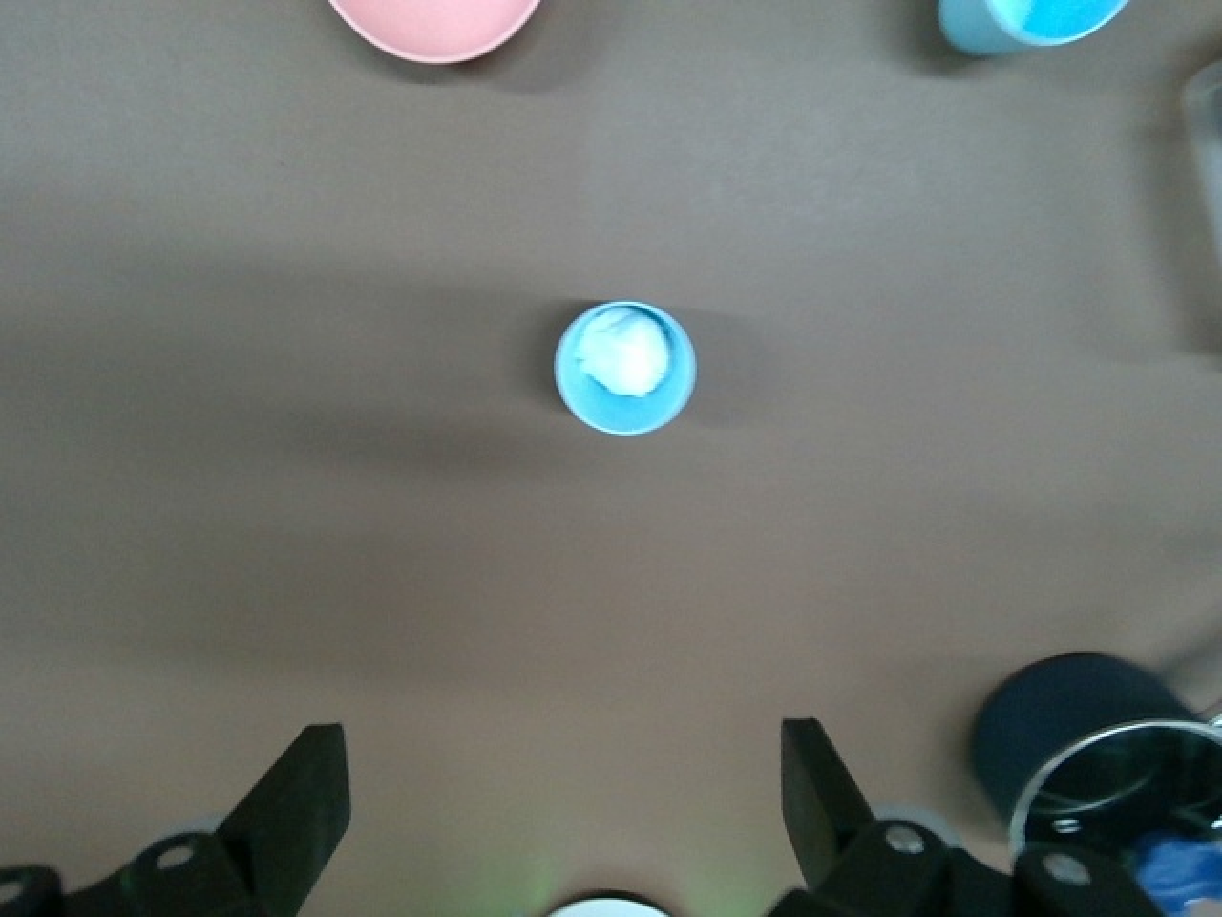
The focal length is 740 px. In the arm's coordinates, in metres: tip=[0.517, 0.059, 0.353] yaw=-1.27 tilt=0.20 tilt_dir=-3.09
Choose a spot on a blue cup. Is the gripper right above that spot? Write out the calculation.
Blue cup: at (621, 415)
Spot straight below the gripper: (617, 399)
Error right in the picture ≈ 0.003 m
Error up in the picture ≈ -0.007 m
Picture right, in the arm's axes = (cos(yaw), sin(yaw)) = (cos(-1.27), sin(-1.27)) = (0.296, -0.955)
Picture up, in the arm's axes = (-sin(yaw), cos(yaw)) = (0.955, 0.296)
Move = error right * picture right + error up * picture up = 0.003 * (0.296, -0.955) + (-0.007) * (0.955, 0.296) = (-0.006, -0.005) m
New position = tip + move = (0.517, 0.059) + (-0.006, -0.005) = (0.511, 0.054) m
Length of the move = sqrt((-0.006)^2 + (-0.005)^2) = 0.008 m
Lined up (within 0.02 m)? 0.008 < 0.02, so yes
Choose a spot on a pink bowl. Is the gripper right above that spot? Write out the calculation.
Pink bowl: at (413, 29)
Spot straight below the gripper: (617, 399)
Error right in the picture ≈ -0.113 m
Error up in the picture ≈ 0.212 m
Picture right, in the arm's axes = (cos(yaw), sin(yaw)) = (cos(-1.27), sin(-1.27)) = (0.296, -0.955)
Picture up, in the arm's axes = (-sin(yaw), cos(yaw)) = (0.955, 0.296)
Move = error right * picture right + error up * picture up = -0.113 * (0.296, -0.955) + 0.212 * (0.955, 0.296) = (0.169, 0.171) m
New position = tip + move = (0.517, 0.059) + (0.169, 0.171) = (0.686, 0.230) m
Length of the move = sqrt(0.169^2 + 0.171^2) = 0.240 m
Lined up (within 0.02 m)? 0.240 >= 0.02, so no
